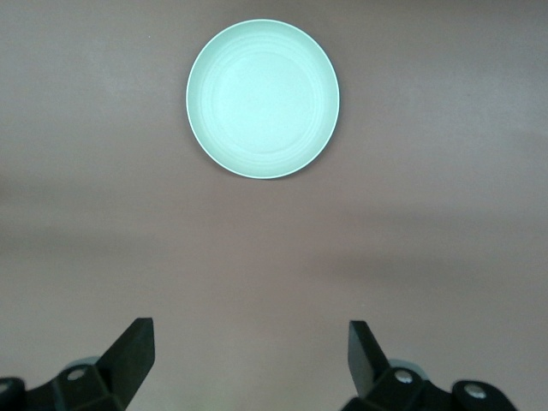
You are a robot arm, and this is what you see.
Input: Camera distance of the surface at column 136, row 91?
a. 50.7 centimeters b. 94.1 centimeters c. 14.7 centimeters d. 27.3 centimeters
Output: a.
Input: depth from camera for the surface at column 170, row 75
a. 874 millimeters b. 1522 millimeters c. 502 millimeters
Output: c.
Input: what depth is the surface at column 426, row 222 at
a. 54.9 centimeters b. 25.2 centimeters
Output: a.
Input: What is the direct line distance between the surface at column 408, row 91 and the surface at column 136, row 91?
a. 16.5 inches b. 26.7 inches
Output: a.
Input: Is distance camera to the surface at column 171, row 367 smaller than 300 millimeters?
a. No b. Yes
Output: a.
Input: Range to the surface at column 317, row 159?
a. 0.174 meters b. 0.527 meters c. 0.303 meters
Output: b.
